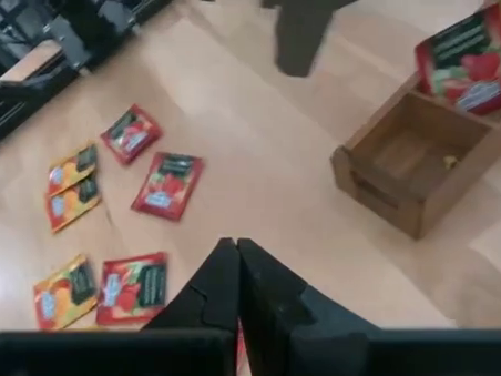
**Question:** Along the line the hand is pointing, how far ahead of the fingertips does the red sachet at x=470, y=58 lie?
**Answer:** 18.8 cm forward.

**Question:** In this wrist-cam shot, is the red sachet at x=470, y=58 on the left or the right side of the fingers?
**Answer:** Easy: right.

